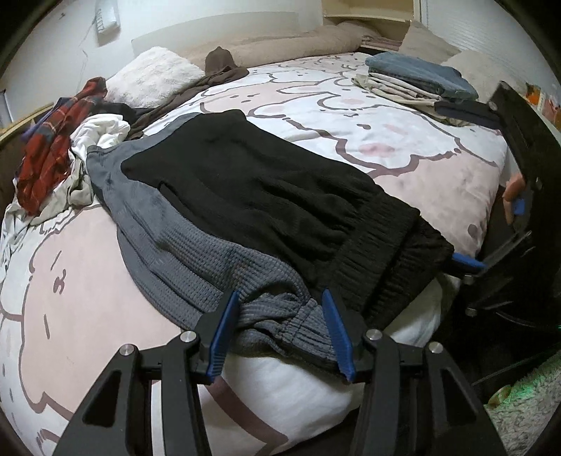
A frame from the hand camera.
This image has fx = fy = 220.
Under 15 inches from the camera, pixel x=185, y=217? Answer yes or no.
yes
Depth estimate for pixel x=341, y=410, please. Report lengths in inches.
3.5 inches
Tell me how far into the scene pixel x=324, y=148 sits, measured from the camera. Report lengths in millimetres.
250 millimetres
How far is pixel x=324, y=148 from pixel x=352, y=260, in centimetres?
17.4 centimetres
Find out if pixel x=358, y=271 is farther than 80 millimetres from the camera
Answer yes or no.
yes
